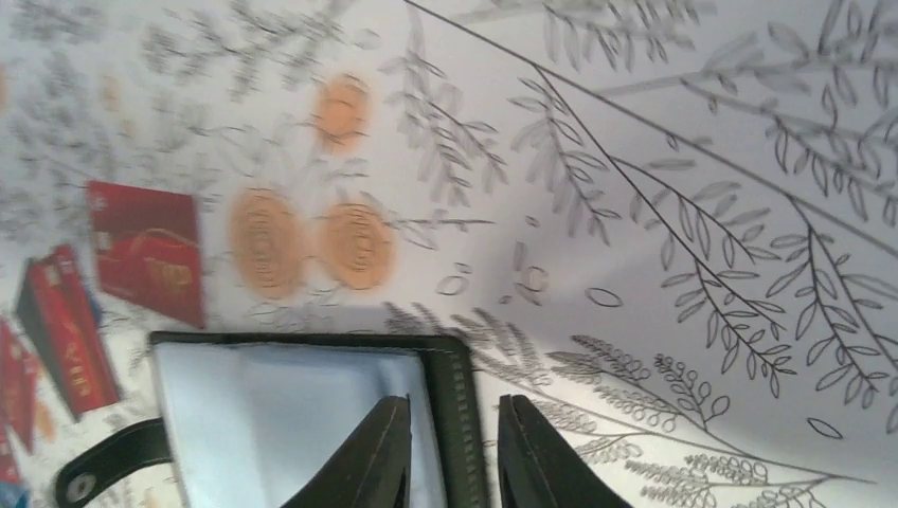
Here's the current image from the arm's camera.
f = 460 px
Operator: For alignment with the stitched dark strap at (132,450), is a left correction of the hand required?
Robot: Yes.
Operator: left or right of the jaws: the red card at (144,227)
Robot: Left!
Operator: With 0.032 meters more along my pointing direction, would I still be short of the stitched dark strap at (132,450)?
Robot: Yes.
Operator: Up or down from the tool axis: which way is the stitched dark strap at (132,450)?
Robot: Down.
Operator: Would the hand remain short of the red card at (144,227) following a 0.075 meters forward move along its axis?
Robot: Yes.
